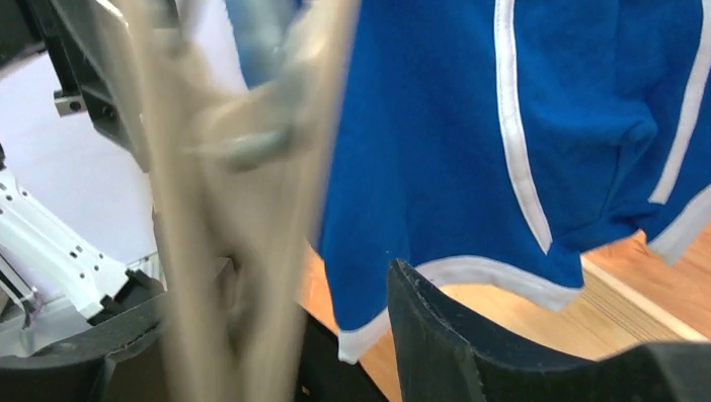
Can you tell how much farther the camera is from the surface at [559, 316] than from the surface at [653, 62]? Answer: approx. 12.0 inches
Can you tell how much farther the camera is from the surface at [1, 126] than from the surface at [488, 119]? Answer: approx. 17.8 inches
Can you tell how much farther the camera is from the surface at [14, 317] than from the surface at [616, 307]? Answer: approx. 10.2 inches
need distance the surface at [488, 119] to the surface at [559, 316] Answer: approx. 16.0 inches
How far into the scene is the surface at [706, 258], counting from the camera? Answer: approx. 21.7 inches
